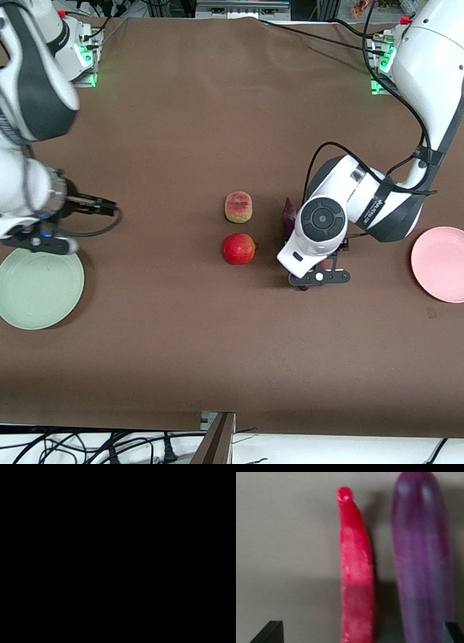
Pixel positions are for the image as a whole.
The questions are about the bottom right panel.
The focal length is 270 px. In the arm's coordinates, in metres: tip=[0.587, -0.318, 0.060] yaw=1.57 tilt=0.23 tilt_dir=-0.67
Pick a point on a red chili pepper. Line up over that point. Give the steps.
Red chili pepper: pixel (356, 592)
Spot straight below the gripper: (380, 576)
Error right in the picture: about -0.017 m
Error up in the picture: about -0.006 m
Picture right, in the arm's axes = (cos(yaw), sin(yaw)) = (cos(1.57), sin(1.57)) = (0.001, 1.000)
Picture up, in the arm's axes = (-sin(yaw), cos(yaw)) = (-1.000, 0.001)
Move = error right * picture right + error up * picture up = -0.017 * (0.001, 1.000) + (-0.006) * (-1.000, 0.001) = (0.006, -0.017) m
New position = tip + move = (0.587, -0.318) + (0.006, -0.017) = (0.593, -0.335) m
Distance to move = sqrt(0.006^2 + (-0.017)^2) = 0.018 m
Lined up before the move (within 0.02 m)? 0.018 < 0.02, so yes
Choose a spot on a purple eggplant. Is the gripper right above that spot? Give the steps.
Purple eggplant: pixel (424, 572)
Spot straight below the gripper: (380, 576)
Error right in the picture: about 0.036 m
Error up in the picture: about 0.023 m
Picture right, in the arm's axes = (cos(yaw), sin(yaw)) = (cos(1.57), sin(1.57)) = (0.001, 1.000)
Picture up, in the arm's axes = (-sin(yaw), cos(yaw)) = (-1.000, 0.001)
Move = error right * picture right + error up * picture up = 0.036 * (0.001, 1.000) + 0.023 * (-1.000, 0.001) = (-0.023, 0.036) m
New position = tip + move = (0.587, -0.318) + (-0.023, 0.036) = (0.564, -0.282) m
Distance to move = sqrt((-0.023)^2 + 0.036^2) = 0.043 m
Lined up (within 0.02 m)? 0.043 >= 0.02, so no
